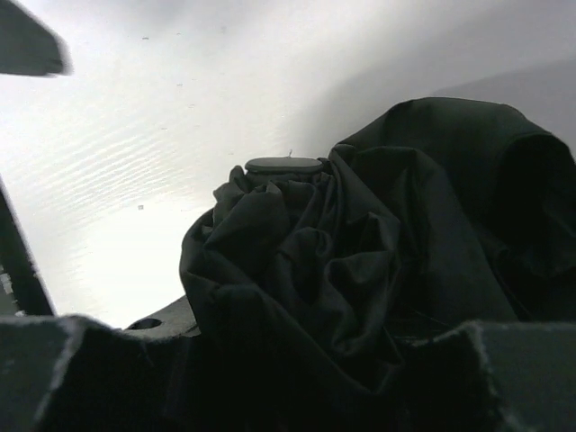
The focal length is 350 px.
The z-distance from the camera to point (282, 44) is 6.1 inches.
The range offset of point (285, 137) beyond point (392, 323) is 3.4 inches.
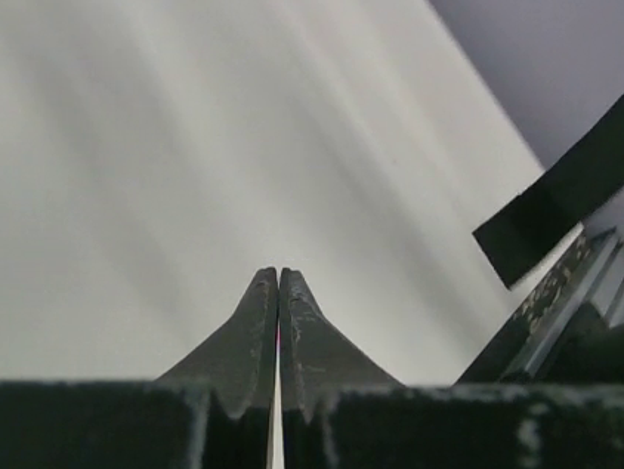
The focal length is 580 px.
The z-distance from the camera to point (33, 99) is 11.1 inches.
